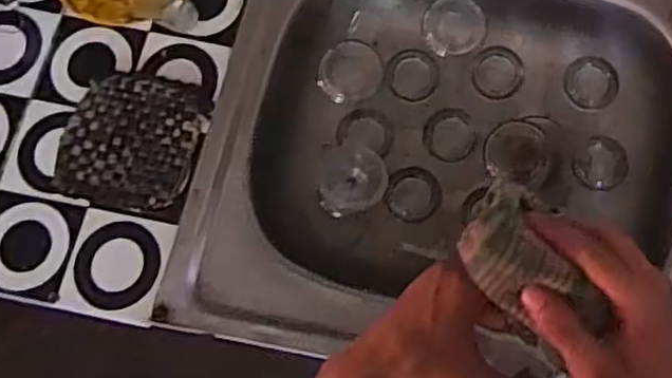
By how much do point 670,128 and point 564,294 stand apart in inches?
18.10

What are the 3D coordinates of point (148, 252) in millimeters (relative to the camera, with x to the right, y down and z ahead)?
(-181, 60, 742)

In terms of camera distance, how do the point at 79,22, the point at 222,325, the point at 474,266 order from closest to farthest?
1. the point at 474,266
2. the point at 222,325
3. the point at 79,22

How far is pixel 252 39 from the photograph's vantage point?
0.74 meters

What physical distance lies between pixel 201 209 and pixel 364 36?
277mm

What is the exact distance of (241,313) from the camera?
71.2cm

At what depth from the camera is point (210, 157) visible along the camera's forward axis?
28.80 inches

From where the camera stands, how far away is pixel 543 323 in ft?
1.24

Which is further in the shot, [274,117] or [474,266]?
[274,117]

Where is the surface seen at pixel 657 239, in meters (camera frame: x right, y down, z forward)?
(0.383, 0.064, 0.742)

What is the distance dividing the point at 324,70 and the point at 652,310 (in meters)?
0.45

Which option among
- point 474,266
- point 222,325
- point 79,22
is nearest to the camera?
point 474,266

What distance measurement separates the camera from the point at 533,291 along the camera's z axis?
381 mm

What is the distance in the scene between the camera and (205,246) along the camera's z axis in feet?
2.36

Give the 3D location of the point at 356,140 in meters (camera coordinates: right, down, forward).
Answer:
(0.026, -0.053, 0.728)

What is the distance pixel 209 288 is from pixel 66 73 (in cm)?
28.9

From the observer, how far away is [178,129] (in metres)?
0.75

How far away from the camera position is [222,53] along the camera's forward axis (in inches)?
29.80

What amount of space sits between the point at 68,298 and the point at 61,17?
30.2cm

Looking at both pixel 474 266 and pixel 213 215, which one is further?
pixel 213 215

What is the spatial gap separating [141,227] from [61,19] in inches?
9.96

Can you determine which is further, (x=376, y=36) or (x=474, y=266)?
(x=376, y=36)

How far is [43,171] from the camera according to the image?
2.520 feet
